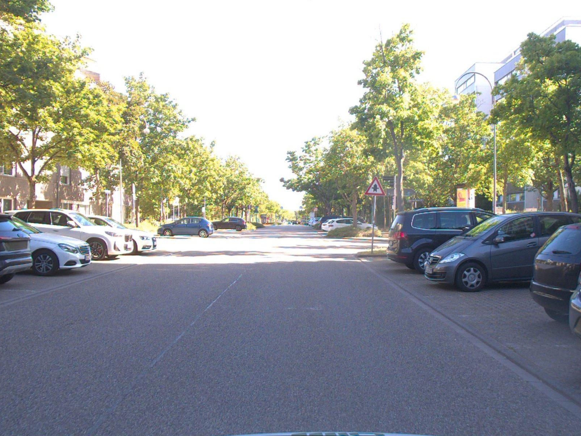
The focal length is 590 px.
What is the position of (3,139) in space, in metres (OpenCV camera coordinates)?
(-12.34, -3.22, 25.57)

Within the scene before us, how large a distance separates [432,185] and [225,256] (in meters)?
32.4

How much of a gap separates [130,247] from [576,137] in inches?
612

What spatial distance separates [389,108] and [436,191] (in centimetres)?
2813

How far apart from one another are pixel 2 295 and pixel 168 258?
34.3 feet

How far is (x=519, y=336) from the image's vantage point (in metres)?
7.65

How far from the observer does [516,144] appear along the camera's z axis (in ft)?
101

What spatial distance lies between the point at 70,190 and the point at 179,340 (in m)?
41.8

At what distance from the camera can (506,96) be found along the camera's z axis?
1983 centimetres

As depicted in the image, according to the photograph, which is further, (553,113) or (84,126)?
(84,126)

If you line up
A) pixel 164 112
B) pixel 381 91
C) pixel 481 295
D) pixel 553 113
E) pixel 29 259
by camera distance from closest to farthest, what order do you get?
pixel 481 295, pixel 29 259, pixel 553 113, pixel 381 91, pixel 164 112

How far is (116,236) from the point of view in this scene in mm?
19988

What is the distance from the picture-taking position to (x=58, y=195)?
43.5 meters

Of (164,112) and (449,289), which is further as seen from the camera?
(164,112)

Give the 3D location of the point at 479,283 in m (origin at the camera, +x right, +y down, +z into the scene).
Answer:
(3.97, 1.32, 12.20)

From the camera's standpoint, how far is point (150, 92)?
4455 cm

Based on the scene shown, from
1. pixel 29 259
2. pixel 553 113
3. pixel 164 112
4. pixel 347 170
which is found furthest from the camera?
pixel 347 170

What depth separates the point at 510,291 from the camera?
12.1m

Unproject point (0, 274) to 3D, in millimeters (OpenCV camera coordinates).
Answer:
(-5601, 1046, 11502)

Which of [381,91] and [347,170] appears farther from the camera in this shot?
[347,170]

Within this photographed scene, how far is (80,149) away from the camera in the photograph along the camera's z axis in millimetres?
25799

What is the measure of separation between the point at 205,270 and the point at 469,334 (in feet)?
34.4

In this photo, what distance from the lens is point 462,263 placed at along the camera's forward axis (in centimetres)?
1213
